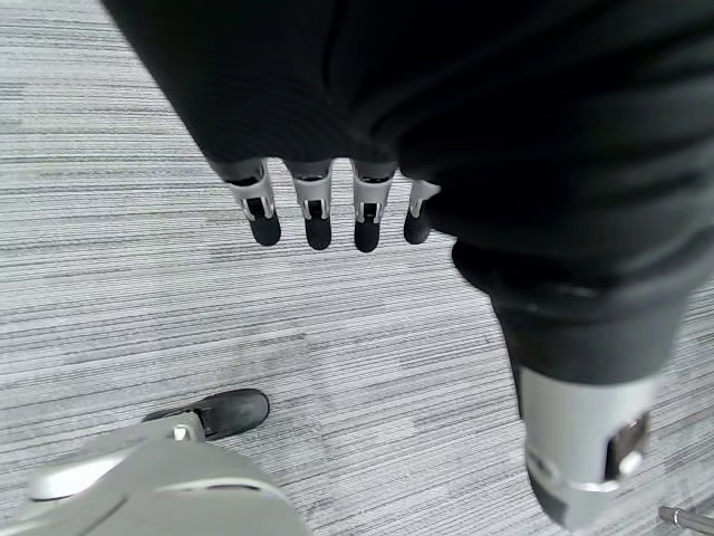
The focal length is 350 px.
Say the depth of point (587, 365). I'd say 0.064 meters.
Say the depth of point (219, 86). I'd say 0.068 meters.
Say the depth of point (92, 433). I'd say 0.490 meters.
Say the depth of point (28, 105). I'd say 0.540 meters.
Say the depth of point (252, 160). I'd say 0.094 meters.
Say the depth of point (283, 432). I'd say 0.569 meters.
